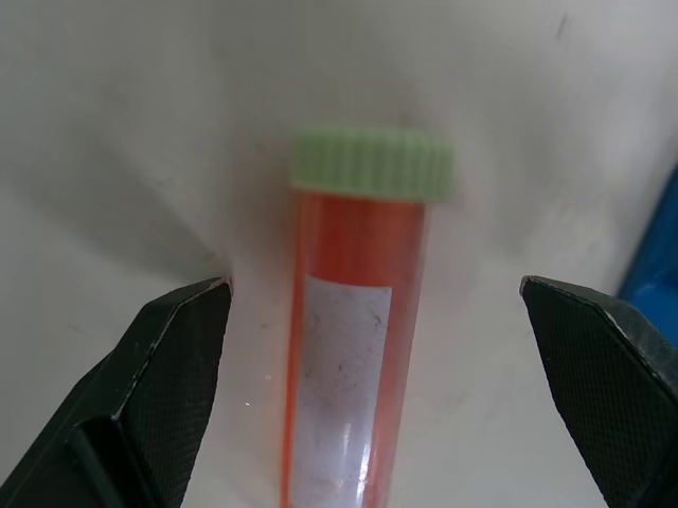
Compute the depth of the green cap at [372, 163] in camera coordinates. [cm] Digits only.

7.8

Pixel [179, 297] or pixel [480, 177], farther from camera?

pixel [480, 177]

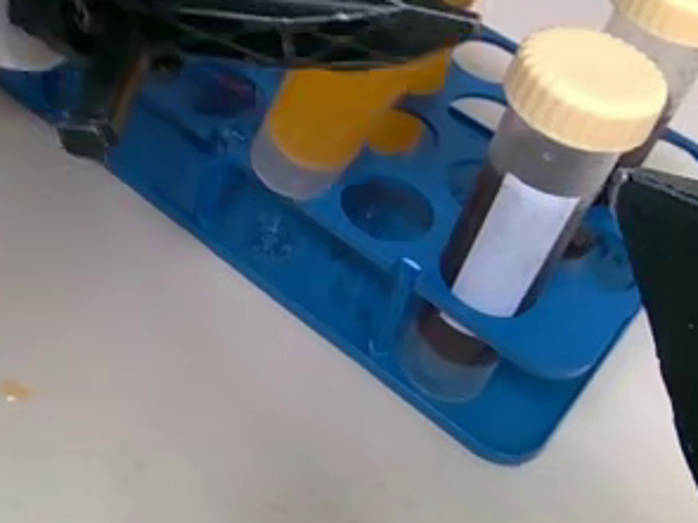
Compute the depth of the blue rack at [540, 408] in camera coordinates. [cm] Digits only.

29.3

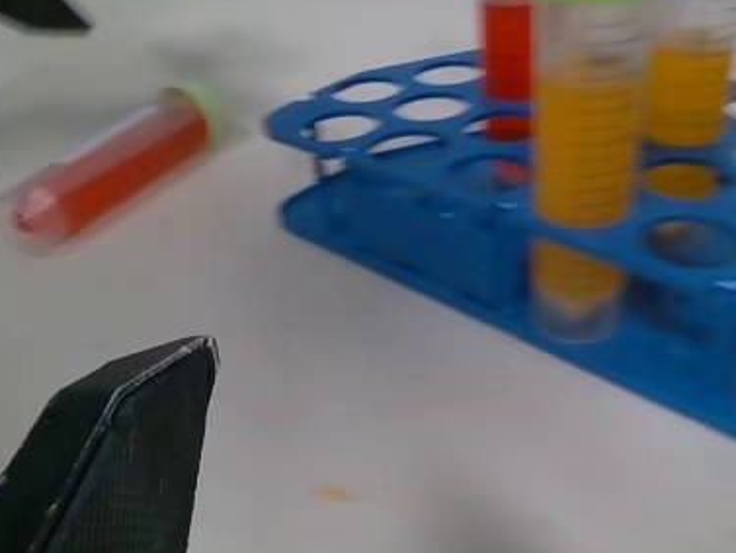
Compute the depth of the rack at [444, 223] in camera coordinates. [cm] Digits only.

24.7

